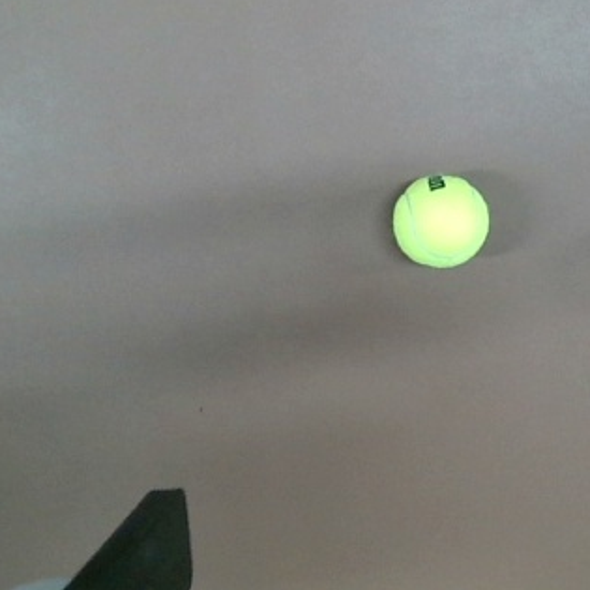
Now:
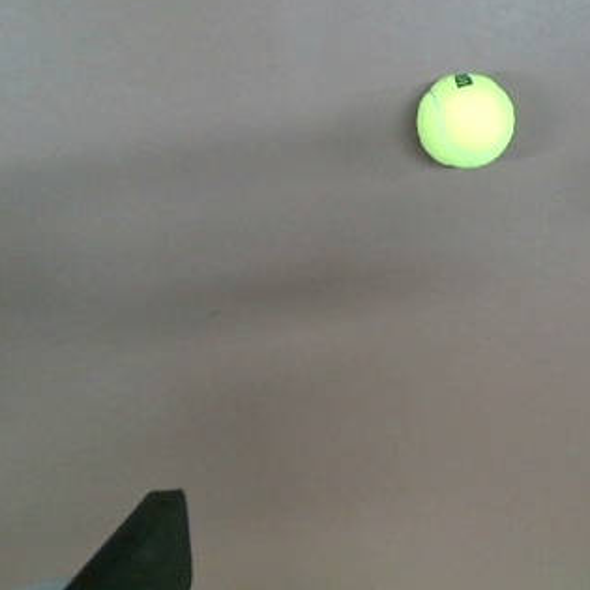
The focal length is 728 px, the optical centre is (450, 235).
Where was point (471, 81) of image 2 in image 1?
[444, 184]
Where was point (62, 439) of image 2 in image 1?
[45, 536]
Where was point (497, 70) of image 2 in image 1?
[471, 169]
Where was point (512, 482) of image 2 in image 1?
[499, 579]
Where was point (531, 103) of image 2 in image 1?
[506, 201]
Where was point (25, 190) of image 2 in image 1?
[13, 290]
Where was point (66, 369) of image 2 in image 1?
[50, 466]
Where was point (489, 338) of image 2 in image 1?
[472, 432]
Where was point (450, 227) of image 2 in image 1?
[430, 322]
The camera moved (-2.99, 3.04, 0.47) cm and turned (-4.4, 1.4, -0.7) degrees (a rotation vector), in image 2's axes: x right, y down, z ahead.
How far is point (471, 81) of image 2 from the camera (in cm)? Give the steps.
Same point in image 1: (444, 184)
Lens distortion: small
With the camera's turn undone = (444, 184) rotated by (4.4, -1.4, 0.7) degrees = (427, 127)
Disparity in y = 127 - 81 = 46 px
Pixels from centre = 127 - 235 = -108 px
Depth = (focal length * move down - pixels from centre * move ahead) / disparity = (728 * 3.04 - (-108) * 0.47) / 46 = (2213.12 - (-50.76)) / 46 = 2263.88 / 46 = 49.2 cm
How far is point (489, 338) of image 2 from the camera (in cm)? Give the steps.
Same point in image 1: (472, 432)
Lens distortion: small
With the camera's turn undone = (472, 432) rotated by (4.4, -1.4, 0.7) degrees = (452, 373)
Disparity in x = 452 - 489 = -37 px
Pixels from centre = 452 - 450 = 2 px
Depth = (focal length * move right - pixels from centre * move ahead) / disparity = (728 * (-2.99) - 2 * 0.47) / (-37) = (-2176.72 - 0.94) / (-37) = -2177.66 / (-37) = 58.9 cm
